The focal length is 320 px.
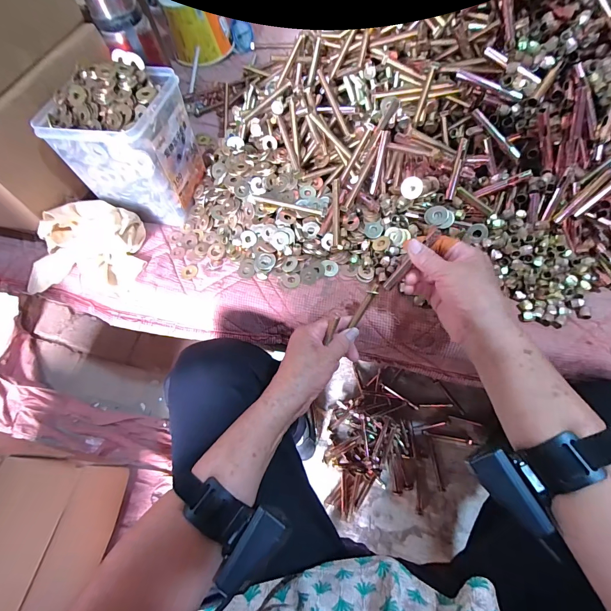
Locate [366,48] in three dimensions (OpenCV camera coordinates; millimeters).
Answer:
(84, -356, 446)

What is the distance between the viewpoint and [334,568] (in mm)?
335

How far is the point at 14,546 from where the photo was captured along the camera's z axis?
0.521 meters

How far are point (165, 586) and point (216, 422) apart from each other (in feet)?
0.438

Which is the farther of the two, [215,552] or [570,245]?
[570,245]

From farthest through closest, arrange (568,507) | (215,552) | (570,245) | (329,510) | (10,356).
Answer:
(10,356)
(329,510)
(570,245)
(215,552)
(568,507)

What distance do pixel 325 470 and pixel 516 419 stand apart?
0.563 m

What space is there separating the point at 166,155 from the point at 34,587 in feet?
2.449

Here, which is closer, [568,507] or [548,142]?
[568,507]

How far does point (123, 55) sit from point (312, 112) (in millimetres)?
264

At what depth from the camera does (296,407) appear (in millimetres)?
333

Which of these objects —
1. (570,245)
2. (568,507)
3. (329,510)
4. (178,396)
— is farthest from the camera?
(329,510)

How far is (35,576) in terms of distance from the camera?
55.2cm

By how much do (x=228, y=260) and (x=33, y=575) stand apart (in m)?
0.636

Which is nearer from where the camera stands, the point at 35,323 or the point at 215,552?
the point at 215,552

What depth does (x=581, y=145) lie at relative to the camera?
0.393 meters

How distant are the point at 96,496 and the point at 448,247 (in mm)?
802

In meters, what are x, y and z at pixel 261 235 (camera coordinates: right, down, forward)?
(-0.064, -0.102, 0.468)

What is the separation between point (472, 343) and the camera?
31.1 centimetres

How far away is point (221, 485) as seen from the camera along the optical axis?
0.296 metres

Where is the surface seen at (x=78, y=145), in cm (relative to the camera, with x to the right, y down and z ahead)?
(-29.0, -20.4, 41.2)

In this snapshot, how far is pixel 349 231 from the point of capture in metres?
0.462

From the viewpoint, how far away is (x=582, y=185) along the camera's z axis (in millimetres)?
396
